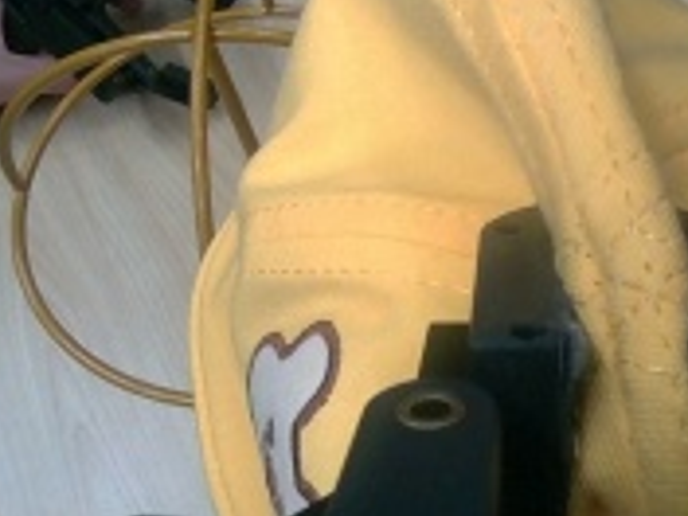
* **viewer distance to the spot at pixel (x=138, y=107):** 56.3 cm
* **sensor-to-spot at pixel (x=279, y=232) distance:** 13.8 cm
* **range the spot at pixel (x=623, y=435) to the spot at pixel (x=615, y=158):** 3.0 cm
